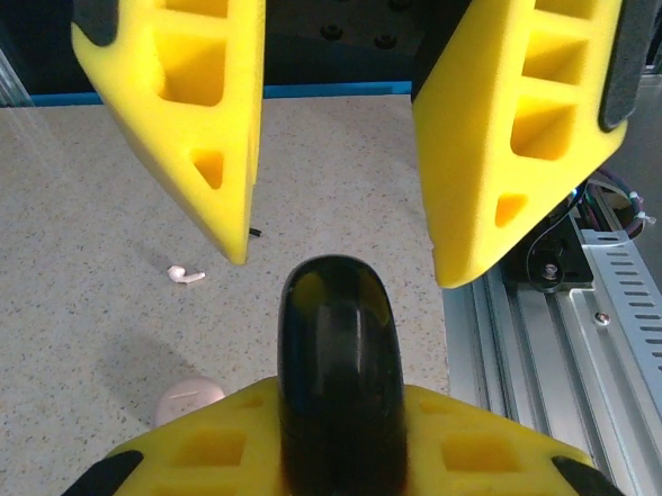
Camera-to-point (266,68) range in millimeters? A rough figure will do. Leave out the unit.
674
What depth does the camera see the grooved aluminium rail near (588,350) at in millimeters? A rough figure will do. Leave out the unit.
312
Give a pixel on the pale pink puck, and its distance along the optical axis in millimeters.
(190,400), 293 millimeters
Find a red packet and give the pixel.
red packet not visible
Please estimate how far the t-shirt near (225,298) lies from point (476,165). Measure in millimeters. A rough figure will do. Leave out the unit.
can't see any t-shirt
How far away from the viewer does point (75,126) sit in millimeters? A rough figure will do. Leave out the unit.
641
